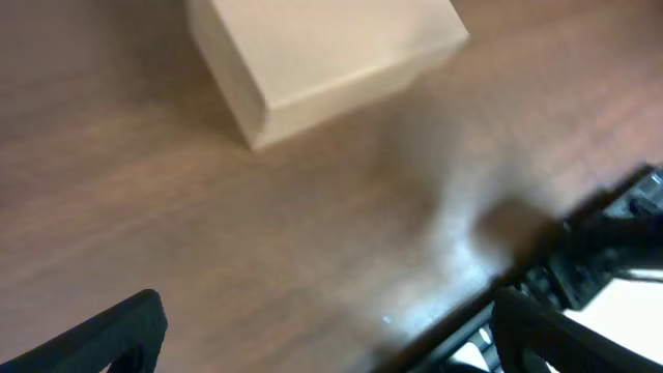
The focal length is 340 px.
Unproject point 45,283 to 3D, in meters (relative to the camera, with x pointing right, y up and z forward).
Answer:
(-0.211, -0.071, 0.245)

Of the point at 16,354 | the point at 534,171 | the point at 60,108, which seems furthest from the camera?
the point at 534,171

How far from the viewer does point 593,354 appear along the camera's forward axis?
0.199ft

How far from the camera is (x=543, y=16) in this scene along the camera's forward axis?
1.625 feet

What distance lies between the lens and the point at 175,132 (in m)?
0.30

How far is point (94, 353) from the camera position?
68 millimetres

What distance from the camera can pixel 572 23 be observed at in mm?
514

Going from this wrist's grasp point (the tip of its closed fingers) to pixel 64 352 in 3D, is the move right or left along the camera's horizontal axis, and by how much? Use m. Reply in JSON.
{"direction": "left", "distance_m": 0.048}

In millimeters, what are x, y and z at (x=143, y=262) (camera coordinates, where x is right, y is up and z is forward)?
(-151, -60, 268)

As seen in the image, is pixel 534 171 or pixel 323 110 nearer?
pixel 323 110

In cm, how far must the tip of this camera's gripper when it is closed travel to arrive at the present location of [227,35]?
20.1

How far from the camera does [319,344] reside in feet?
0.97

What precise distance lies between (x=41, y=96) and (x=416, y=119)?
0.35 meters

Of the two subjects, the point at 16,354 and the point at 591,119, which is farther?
the point at 591,119

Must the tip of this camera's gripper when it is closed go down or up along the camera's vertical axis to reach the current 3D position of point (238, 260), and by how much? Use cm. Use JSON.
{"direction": "down", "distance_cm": 3.0}

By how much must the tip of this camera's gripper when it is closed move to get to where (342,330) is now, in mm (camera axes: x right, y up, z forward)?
(10, -96, 211)

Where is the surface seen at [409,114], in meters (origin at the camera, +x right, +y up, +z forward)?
(0.088, 0.083, 0.381)

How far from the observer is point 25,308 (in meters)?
0.24

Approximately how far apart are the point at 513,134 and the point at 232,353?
1.319 ft

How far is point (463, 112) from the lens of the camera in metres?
0.41

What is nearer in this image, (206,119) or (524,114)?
(206,119)

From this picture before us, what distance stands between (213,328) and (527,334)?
0.25m

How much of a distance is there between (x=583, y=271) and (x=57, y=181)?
52.4 centimetres

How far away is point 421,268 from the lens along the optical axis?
13.58 inches

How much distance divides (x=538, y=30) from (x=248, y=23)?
17.92 inches

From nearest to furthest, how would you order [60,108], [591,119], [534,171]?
[60,108] < [534,171] < [591,119]

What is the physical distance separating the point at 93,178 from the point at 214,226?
0.335 ft
